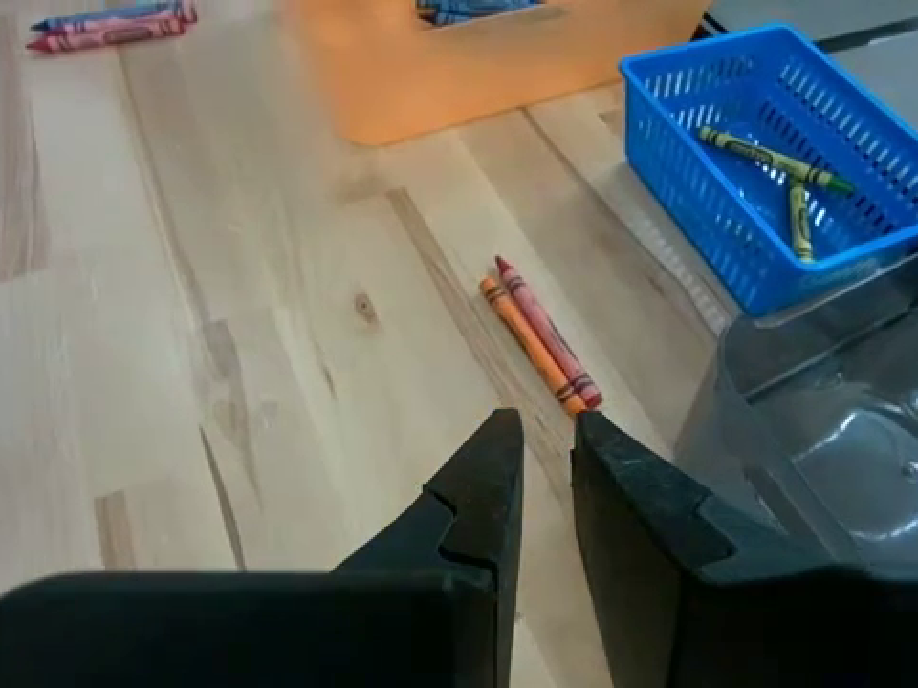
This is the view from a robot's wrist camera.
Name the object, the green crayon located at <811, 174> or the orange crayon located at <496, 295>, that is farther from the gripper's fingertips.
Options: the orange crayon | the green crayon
the green crayon

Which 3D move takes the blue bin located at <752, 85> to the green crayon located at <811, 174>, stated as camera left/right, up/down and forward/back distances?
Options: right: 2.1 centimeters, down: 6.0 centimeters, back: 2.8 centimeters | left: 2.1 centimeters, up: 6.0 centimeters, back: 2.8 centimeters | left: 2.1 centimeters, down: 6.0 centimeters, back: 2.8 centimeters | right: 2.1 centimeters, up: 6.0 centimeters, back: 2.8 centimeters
right: 2.1 centimeters, down: 6.0 centimeters, back: 2.8 centimeters

